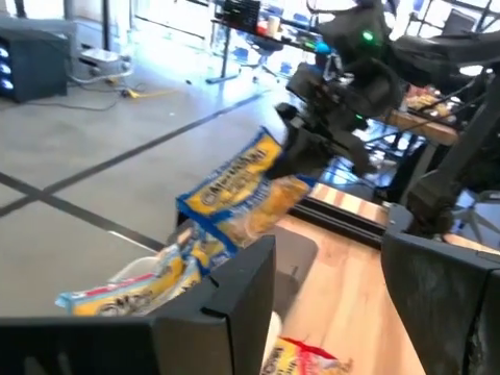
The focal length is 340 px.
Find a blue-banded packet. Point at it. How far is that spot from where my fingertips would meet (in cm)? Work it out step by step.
Where the fingertips would meet: pixel (328, 250), depth ~ 11.0 cm
Blue-banded packet: pixel (239, 202), depth ~ 42.1 cm
Ahead = object depth - fingertip depth = 42.1 - 11.0 = 31.1 cm
Right of the fingertips ~ -8.3 cm
Down from the fingertips ~ -0.5 cm
Total distance = sqrt(ahead**2 + right**2 + down**2) = sqrt(31.1**2 + (-8.3)**2 + (-0.5)**2) = 32.2 cm
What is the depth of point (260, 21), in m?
3.90
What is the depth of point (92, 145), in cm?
230.6
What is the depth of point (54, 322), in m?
0.04
